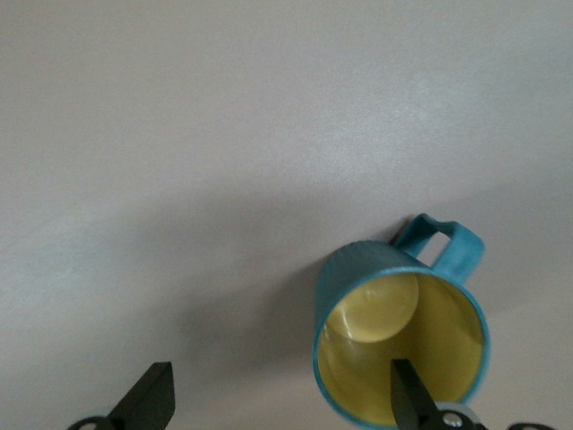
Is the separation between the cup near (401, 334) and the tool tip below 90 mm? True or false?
false
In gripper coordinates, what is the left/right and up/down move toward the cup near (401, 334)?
78 mm to the right, 26 mm down
